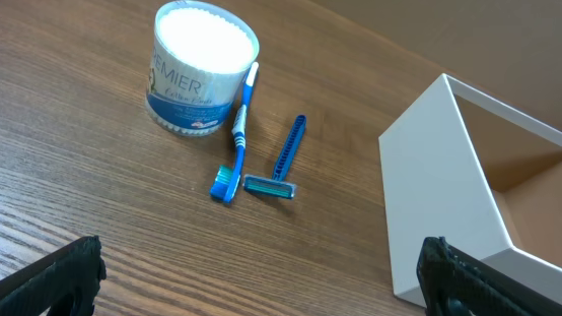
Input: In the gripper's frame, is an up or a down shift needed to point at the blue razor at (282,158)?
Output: down
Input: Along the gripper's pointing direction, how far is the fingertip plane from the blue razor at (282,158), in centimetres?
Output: 19.2
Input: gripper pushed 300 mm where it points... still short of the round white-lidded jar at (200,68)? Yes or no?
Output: no
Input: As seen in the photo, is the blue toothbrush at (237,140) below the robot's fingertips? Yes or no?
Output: no
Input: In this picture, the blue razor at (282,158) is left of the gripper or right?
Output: right
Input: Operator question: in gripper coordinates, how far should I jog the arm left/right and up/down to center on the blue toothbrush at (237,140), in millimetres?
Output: 22 to the left; 57 down
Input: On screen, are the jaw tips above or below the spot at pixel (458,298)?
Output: above
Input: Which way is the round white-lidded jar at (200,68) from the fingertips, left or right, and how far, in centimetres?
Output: 4.4 to the left
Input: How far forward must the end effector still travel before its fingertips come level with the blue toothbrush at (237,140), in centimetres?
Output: 18.5
